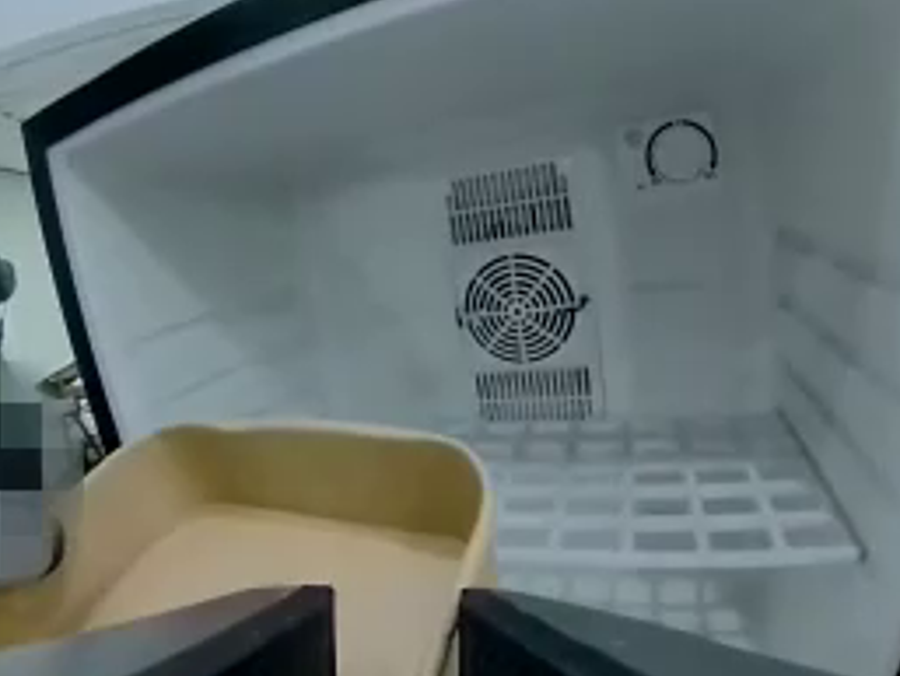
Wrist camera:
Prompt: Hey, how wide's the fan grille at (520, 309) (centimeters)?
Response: Somewhere near 8.1cm.

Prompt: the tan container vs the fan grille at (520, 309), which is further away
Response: It's the fan grille.

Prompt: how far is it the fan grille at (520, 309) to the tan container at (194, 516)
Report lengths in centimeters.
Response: Straight line: 25.9cm.

